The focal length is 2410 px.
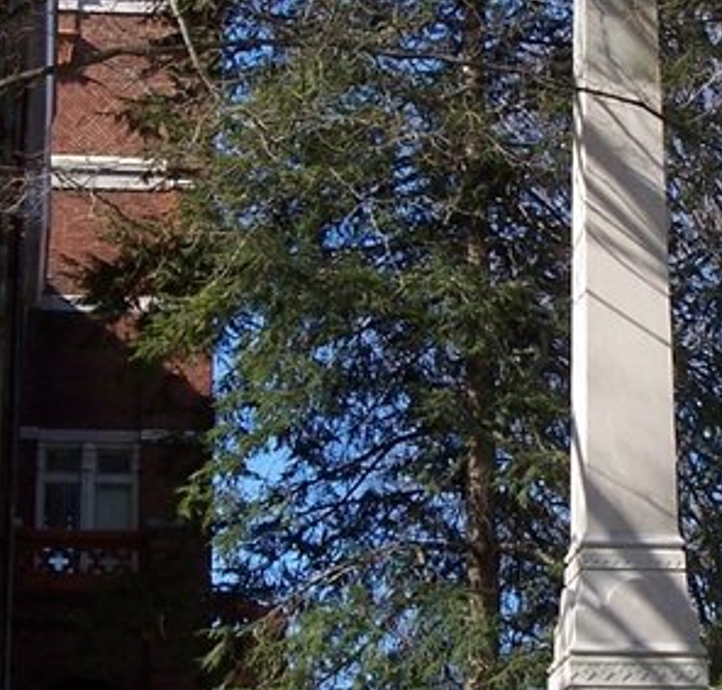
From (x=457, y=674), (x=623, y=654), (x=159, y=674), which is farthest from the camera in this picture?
(x=159, y=674)

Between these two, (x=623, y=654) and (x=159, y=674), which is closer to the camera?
(x=623, y=654)

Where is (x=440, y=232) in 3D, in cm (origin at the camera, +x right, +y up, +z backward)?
(77, 109, -2354)

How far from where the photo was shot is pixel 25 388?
31663 mm

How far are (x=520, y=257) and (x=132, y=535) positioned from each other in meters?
7.27

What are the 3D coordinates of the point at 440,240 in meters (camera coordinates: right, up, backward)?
(0.77, 1.02, -23.40)

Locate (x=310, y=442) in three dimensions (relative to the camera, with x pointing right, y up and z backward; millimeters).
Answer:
(-505, -983, -24323)

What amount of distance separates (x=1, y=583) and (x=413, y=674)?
7463 millimetres

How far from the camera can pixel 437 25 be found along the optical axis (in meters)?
23.6

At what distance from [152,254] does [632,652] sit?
13.8 m

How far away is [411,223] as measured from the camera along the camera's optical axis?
23.5 m

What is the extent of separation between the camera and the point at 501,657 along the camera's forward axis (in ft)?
72.2

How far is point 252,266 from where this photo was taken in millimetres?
23267

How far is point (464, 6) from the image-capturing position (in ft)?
77.0

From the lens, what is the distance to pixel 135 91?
1213 inches

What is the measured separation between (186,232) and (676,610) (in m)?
12.0

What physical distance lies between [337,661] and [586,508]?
29.3 ft

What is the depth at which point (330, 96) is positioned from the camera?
22.6m

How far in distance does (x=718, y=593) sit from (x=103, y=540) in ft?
28.8

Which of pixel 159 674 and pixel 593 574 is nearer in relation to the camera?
pixel 593 574

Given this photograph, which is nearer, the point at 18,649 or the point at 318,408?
the point at 318,408

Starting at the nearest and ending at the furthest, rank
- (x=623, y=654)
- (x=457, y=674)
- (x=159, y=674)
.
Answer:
(x=623, y=654), (x=457, y=674), (x=159, y=674)

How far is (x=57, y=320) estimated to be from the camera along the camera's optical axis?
32.2 m
